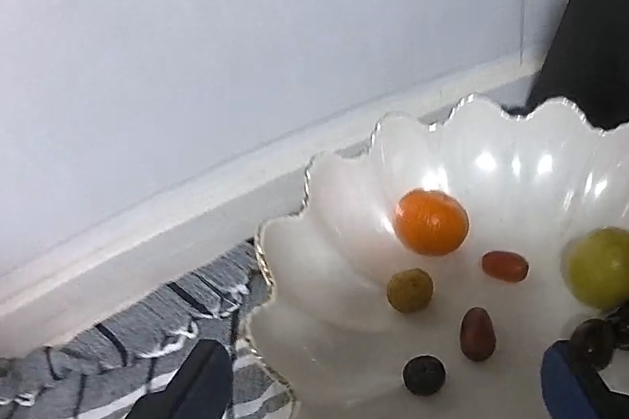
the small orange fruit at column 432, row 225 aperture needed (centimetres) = 4.8
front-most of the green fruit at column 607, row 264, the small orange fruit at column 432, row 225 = green fruit
